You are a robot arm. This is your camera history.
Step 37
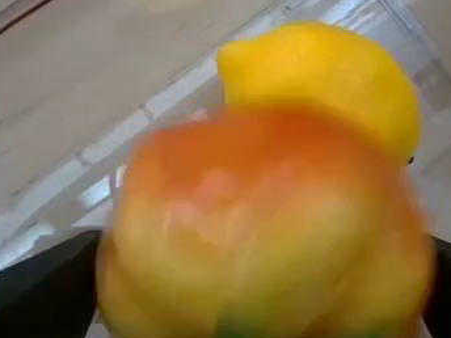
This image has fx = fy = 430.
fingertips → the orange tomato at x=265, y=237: 33 millimeters
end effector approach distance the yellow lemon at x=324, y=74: 28 millimeters
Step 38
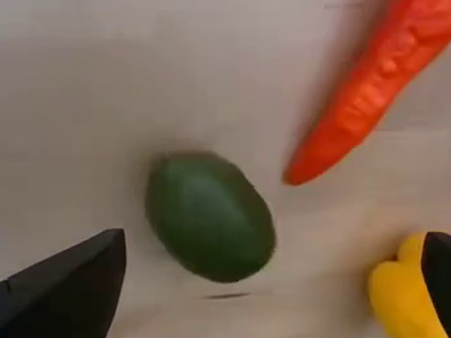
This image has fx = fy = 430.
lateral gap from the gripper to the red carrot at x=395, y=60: 75 millimeters right
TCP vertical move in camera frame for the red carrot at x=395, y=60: Up
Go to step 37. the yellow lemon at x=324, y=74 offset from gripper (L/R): 19 millimeters right
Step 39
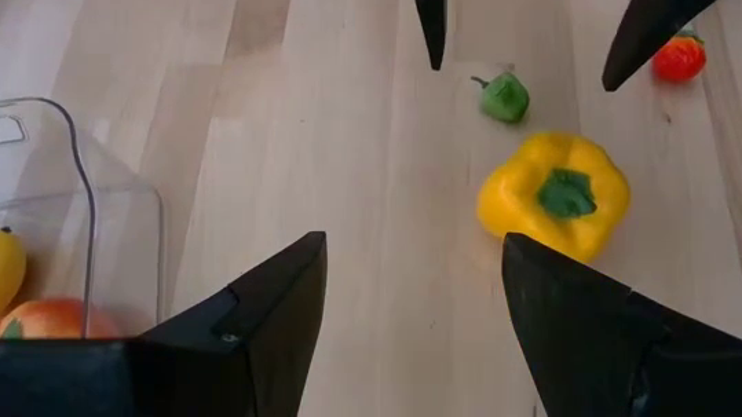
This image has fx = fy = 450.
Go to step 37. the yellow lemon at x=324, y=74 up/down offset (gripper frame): 41 millimeters up
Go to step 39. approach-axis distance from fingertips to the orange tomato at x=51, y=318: 109 millimeters
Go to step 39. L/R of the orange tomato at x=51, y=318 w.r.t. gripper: Left
